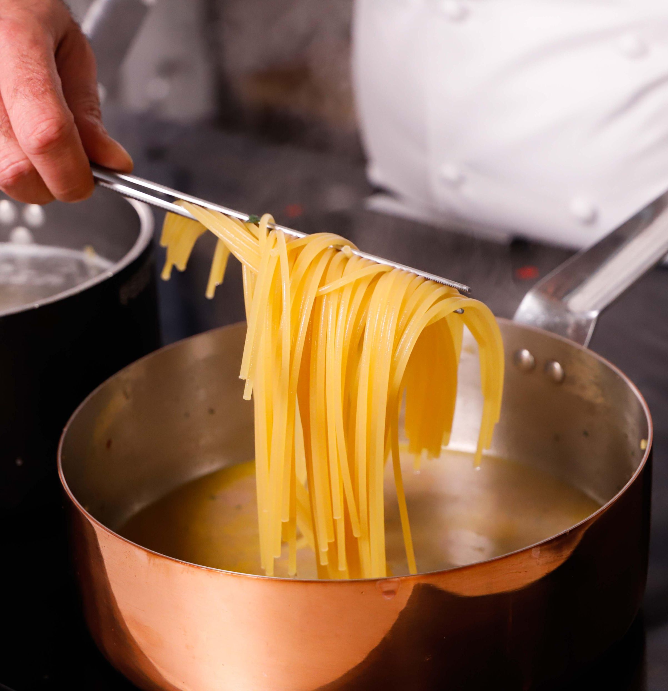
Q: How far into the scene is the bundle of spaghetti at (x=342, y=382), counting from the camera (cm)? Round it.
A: About 52 centimetres
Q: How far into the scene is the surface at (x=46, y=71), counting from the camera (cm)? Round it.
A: About 54 centimetres
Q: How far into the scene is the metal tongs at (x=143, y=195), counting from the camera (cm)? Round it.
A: About 52 centimetres
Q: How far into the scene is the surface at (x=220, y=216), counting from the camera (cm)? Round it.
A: About 53 centimetres
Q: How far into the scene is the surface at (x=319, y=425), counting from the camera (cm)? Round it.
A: About 53 centimetres
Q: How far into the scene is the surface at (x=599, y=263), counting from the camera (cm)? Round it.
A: About 59 centimetres
